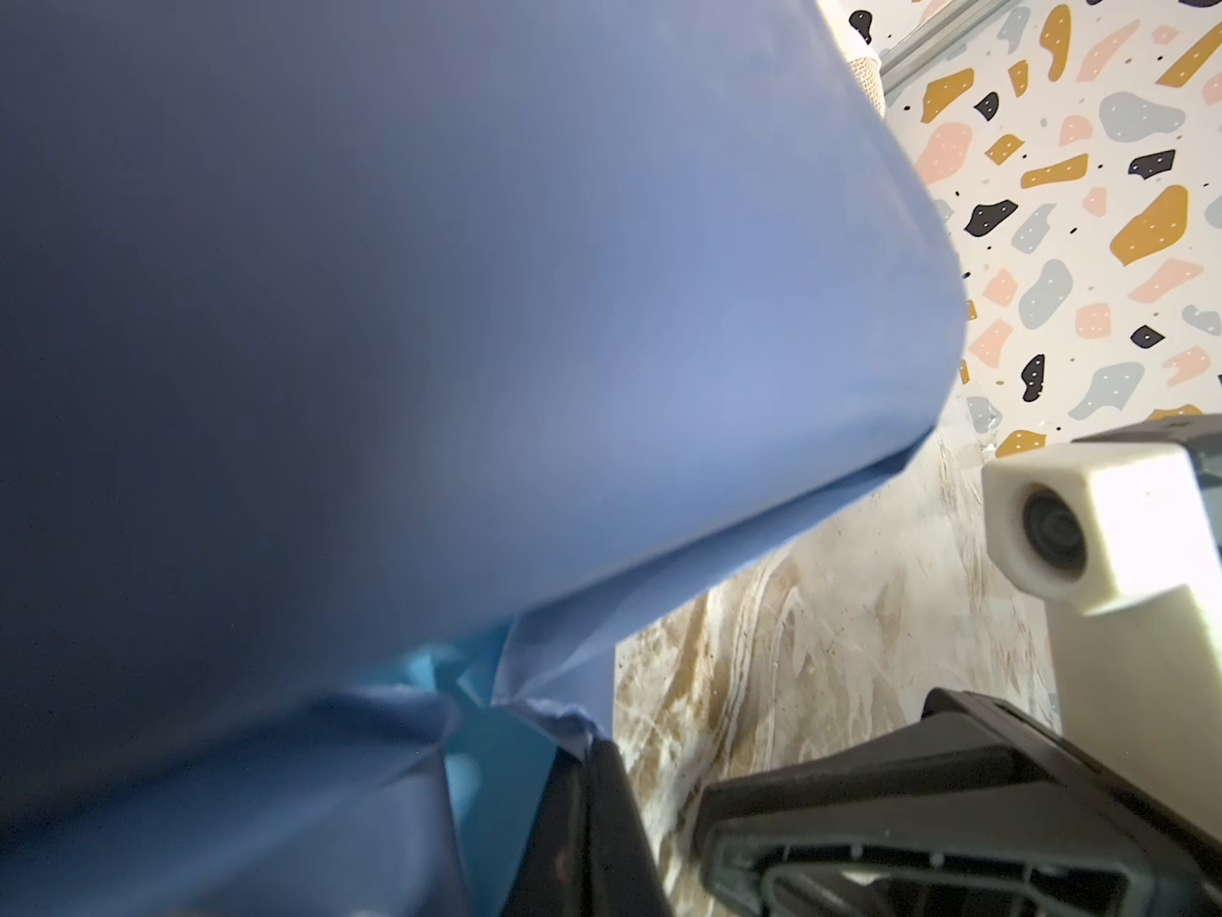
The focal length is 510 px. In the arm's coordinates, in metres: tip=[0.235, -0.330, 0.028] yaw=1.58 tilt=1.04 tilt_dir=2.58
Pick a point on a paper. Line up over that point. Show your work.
Paper: pixel (567, 711)
Spot straight below the gripper: (531, 772)
Offset right in the image ≈ 0.000 m
Offset up in the image ≈ 0.011 m
Image right, in the arm's axes = (cos(yaw), sin(yaw)) = (cos(1.58), sin(1.58)) = (-0.009, 1.000)
Image up, in the arm's axes = (-sin(yaw), cos(yaw)) = (-1.000, -0.009)
Move = offset right · image right + offset up · image up = 0.000 · (-0.009, 1.000) + 0.011 · (-1.000, -0.009) = (-0.011, 0.000) m
Goal = tip + move = (0.235, -0.330) + (-0.011, 0.000) = (0.224, -0.330) m
Length of the move = √((-0.011)² + 0.000²) = 0.011 m
Lined up to begin with (within 0.02 m)? 0.011 < 0.02, so yes
